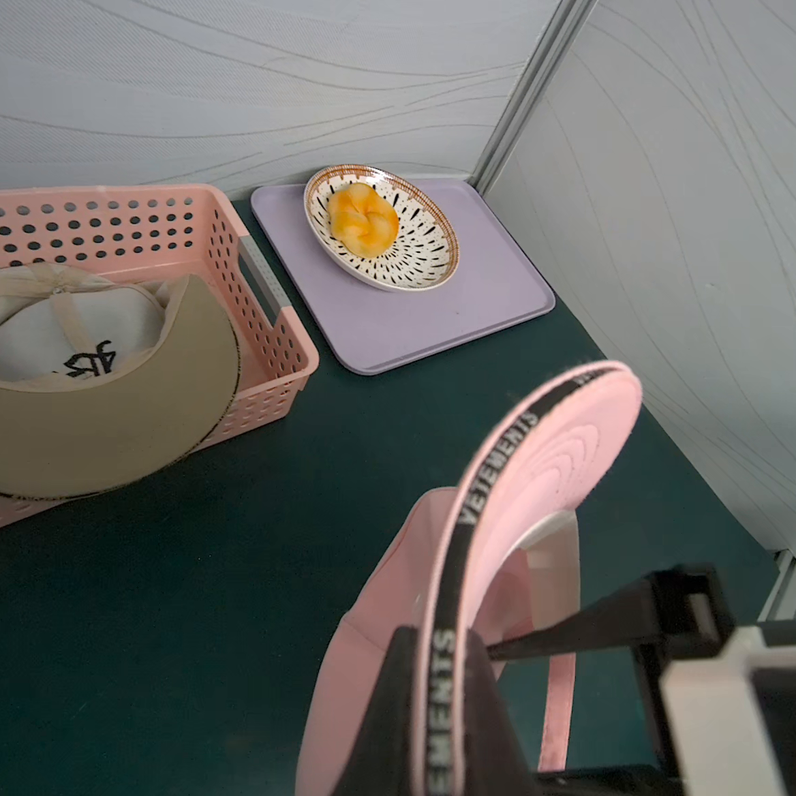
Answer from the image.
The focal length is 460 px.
### To put the beige cap located at x=56, y=435 at the image centre by turning the camera, should the camera turn left or right?
(a) left
(b) right
(a)

### Suppose the beige cap located at x=56, y=435 gets nudged to the left in the picture; would it end up more centred?
(a) yes
(b) no
(b)

